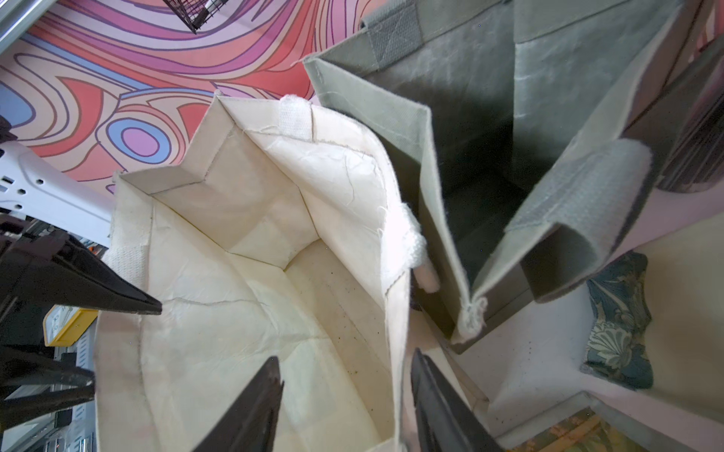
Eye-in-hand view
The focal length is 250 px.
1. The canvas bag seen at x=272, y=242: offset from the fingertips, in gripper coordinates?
left: 12.4 centimetres, down: 11.1 centimetres and forward: 28.1 centimetres
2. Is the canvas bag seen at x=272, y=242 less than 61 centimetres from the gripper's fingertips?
yes
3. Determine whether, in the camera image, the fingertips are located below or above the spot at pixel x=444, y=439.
above
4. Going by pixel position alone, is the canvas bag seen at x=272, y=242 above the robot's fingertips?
yes
